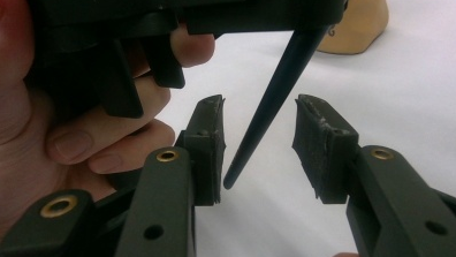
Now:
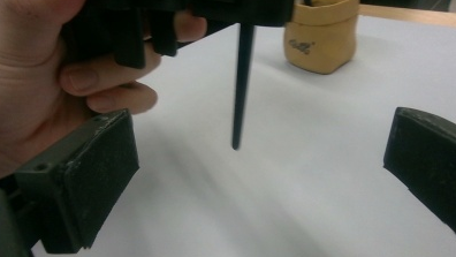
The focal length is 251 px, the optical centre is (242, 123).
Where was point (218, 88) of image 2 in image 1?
[239, 92]
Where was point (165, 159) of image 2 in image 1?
hidden
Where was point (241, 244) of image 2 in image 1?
out of view
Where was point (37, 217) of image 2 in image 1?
on the gripper
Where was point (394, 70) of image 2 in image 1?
[444, 32]
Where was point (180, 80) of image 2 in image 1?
[198, 91]
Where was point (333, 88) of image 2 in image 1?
[371, 68]
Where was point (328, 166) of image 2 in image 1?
hidden
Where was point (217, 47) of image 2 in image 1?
[229, 48]
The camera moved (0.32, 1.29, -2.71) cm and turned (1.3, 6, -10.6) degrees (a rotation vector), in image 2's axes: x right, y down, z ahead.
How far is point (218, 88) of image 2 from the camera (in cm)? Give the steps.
In image 1: (239, 92)
Lens distortion: small
With the camera's turn undone = (239, 92) rotated by (-1.3, -6, 10.6) degrees = (218, 95)
Disparity in y = 95 − 88 = 7 px, too small to triangulate
Depth ≈ 31.5 cm
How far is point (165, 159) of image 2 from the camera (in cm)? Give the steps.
In image 1: hidden, so can't triangulate
Depth ≈ 23.4 cm
